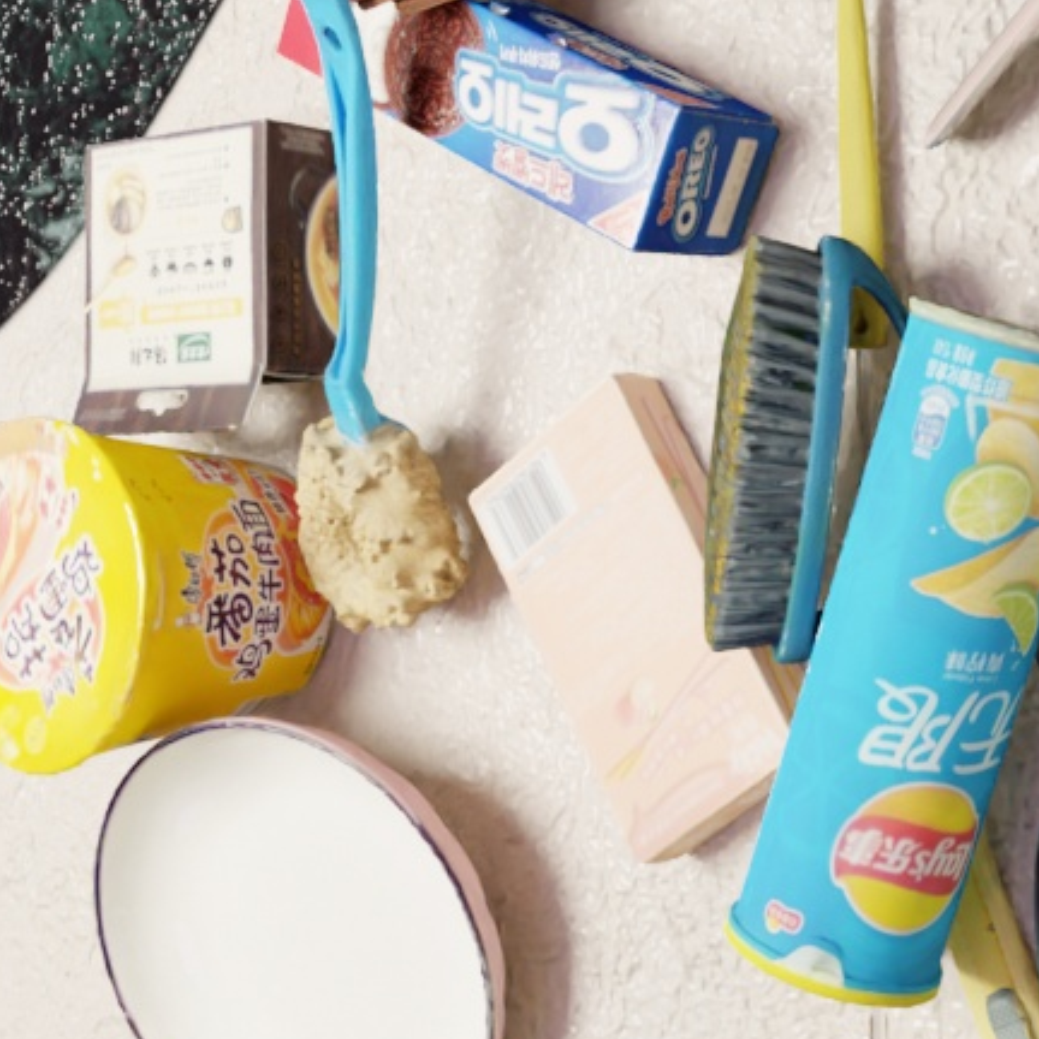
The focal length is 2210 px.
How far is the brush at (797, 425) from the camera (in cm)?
72.5
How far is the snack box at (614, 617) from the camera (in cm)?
79.2
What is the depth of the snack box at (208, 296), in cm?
91.3
